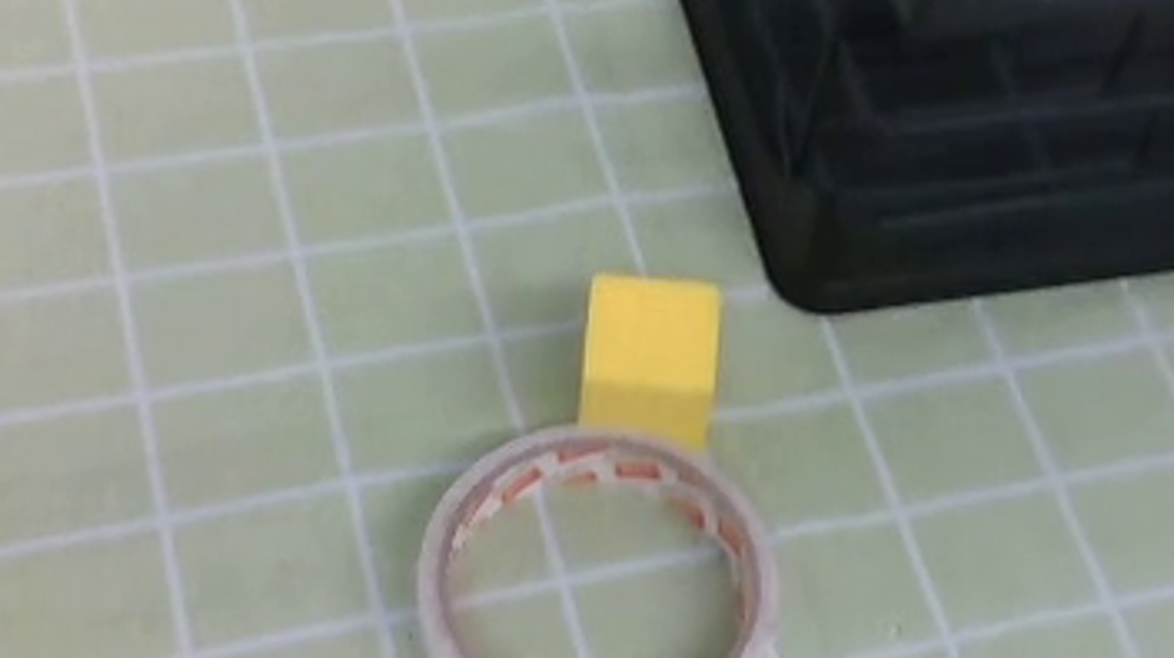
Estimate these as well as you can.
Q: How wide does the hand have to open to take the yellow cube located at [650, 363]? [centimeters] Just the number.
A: 3.6
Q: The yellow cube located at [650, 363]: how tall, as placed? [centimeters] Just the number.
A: 3.8
